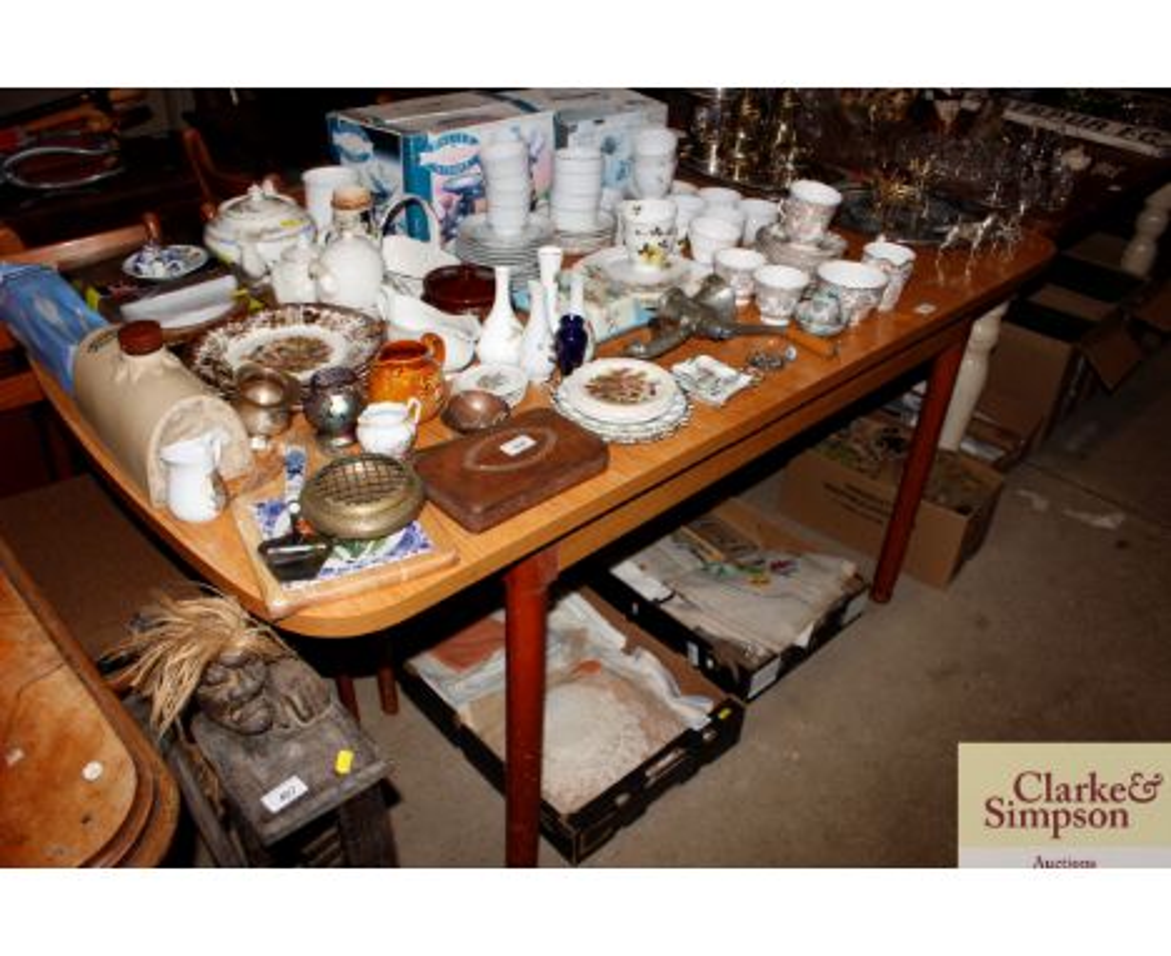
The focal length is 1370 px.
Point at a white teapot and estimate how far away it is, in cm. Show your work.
Pixel: (351, 254)
Edge pixels: (349, 186), (351, 306)
Size in the image = √((351 - 349)² + (306 - 186)²) = 120 px
Real size ≈ 17.7 cm
Depth = focal length · real size / size in the image = 1370 · 17.7 / 120 = 202.1 cm
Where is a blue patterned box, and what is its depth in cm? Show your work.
Pixel: (439, 151)
Edge pixels: (334, 153), (551, 148)
Size in the image = √((551 - 334)² + (153 - 148)²) = 217 px
Real size ≈ 35.6 cm
Depth = focal length · real size / size in the image = 1370 · 35.6 / 217 = 224.8 cm
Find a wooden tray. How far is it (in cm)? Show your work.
Pixel: (329, 586)
Edge pixels: (243, 546), (451, 564)
Size in the image = √((451 - 243)² + (564 - 546)²) = 209 px
Real size ≈ 24.4 cm
Depth = focal length · real size / size in the image = 1370 · 24.4 / 209 = 159.9 cm
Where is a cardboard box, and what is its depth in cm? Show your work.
Pixel: (631, 784)
Edge pixels: (464, 754), (734, 744)
Size in the image = √((734 - 464)² + (754 - 744)²) = 270 px
Real size ≈ 45.4 cm
Depth = focal length · real size / size in the image = 1370 · 45.4 / 270 = 230.4 cm
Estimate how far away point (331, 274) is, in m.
2.011
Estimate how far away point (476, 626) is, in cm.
257.3
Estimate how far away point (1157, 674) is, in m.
2.673
